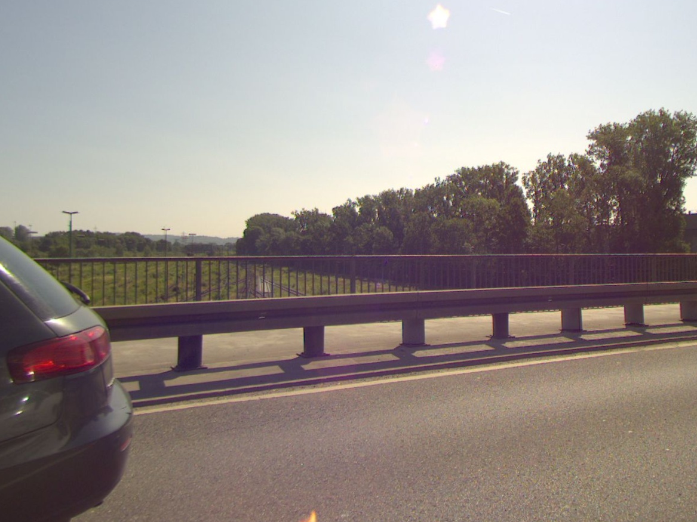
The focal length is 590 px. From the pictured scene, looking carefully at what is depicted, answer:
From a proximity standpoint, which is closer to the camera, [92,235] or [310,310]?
[92,235]

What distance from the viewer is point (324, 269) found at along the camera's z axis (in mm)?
9655

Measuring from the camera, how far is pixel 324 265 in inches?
379

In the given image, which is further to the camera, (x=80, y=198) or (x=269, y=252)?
(x=269, y=252)

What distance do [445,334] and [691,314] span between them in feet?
15.4

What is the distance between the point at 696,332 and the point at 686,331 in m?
0.13

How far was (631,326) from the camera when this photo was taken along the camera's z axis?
8252 millimetres

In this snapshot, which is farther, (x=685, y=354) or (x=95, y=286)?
(x=685, y=354)

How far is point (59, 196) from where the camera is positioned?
9.22 ft

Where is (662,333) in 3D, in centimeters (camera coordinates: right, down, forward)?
(438, 97, 796)

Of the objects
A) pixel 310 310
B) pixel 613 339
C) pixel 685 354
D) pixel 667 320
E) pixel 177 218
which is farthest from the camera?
pixel 667 320

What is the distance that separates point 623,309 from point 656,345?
1.58m

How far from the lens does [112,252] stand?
2709 mm

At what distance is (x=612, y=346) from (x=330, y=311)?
3.60m

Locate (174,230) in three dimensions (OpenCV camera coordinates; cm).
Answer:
(-77, -13, 268)

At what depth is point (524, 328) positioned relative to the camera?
311 inches

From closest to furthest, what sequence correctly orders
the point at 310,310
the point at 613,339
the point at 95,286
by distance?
the point at 95,286 < the point at 310,310 < the point at 613,339

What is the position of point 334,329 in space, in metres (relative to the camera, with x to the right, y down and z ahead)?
(-0.17, 0.88, 8.05)

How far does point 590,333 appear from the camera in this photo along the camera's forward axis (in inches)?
303

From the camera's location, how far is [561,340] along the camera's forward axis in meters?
7.28

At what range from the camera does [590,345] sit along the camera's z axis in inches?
286

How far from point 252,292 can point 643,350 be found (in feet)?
19.7

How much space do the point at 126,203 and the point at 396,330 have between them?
18.0ft
